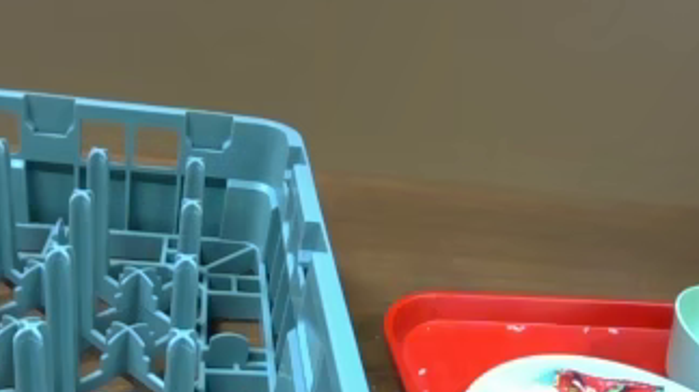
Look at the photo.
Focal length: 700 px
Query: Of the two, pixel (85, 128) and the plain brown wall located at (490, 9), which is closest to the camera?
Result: pixel (85, 128)
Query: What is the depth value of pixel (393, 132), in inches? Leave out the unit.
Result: 24.8
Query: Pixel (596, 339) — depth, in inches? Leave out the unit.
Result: 17.9
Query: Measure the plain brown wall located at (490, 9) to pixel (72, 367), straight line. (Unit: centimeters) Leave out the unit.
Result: 43.8
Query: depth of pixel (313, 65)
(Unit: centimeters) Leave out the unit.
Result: 59.2
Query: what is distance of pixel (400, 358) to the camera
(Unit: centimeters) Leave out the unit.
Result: 38.8
